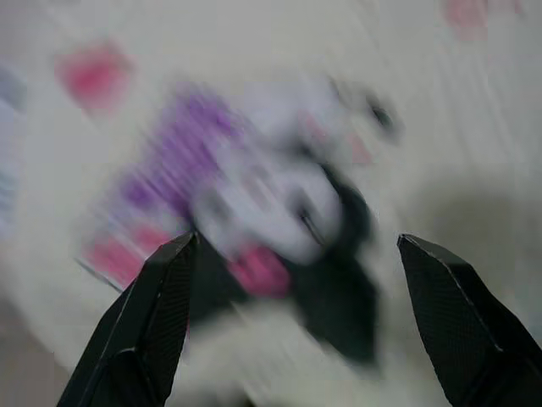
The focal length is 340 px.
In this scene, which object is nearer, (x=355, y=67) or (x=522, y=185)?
(x=522, y=185)

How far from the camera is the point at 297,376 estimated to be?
252 mm

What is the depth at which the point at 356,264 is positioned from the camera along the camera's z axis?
0.706 ft

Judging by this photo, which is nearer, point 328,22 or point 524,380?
point 524,380

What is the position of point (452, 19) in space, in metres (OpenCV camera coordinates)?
(0.099, -0.097, 0.187)

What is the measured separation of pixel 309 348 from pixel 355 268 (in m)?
0.070

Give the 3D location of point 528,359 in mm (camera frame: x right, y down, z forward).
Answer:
(47, 29, 62)

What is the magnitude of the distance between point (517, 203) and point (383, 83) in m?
0.101

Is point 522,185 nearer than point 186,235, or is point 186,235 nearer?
point 186,235

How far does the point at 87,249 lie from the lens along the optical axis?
10.41 inches

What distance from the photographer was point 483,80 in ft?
0.578

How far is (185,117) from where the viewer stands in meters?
0.250

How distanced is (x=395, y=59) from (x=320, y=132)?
6.4 cm

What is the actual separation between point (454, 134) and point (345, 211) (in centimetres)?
7.3

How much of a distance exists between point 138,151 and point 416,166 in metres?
0.194

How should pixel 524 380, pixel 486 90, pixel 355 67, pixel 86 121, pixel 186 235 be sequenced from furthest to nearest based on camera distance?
pixel 86 121 → pixel 355 67 → pixel 486 90 → pixel 186 235 → pixel 524 380

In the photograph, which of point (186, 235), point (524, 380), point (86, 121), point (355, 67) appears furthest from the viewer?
point (86, 121)

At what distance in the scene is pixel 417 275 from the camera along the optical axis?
101 millimetres

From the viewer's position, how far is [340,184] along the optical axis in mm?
210

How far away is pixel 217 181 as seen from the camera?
0.771 feet

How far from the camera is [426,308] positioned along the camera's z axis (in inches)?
3.74

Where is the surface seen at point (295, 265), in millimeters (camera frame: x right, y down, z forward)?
(16, 44, 223)

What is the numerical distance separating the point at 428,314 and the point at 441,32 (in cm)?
16.8
